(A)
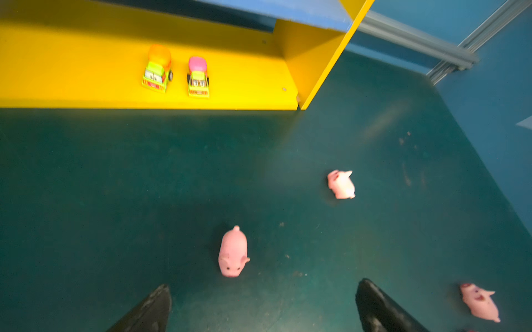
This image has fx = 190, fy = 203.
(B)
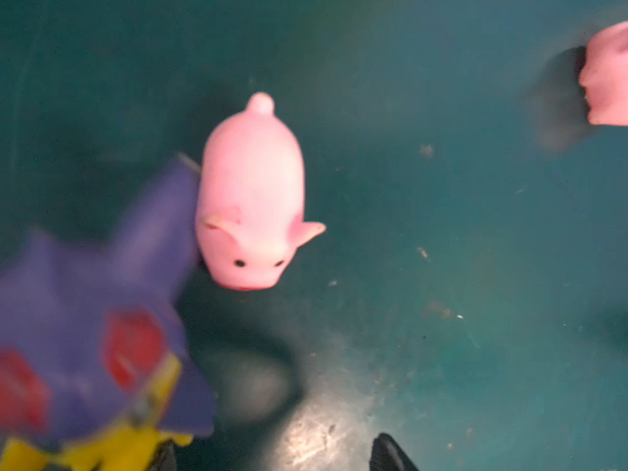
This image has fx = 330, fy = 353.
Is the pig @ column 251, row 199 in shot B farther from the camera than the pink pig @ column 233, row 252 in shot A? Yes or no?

no

